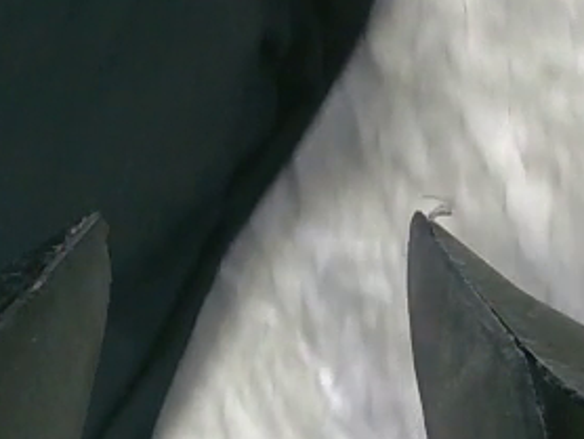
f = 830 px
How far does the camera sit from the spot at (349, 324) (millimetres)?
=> ~225 mm
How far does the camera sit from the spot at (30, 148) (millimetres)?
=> ~233 mm
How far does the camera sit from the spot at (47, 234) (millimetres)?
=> ~236 mm
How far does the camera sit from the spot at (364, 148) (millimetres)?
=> ~207 mm
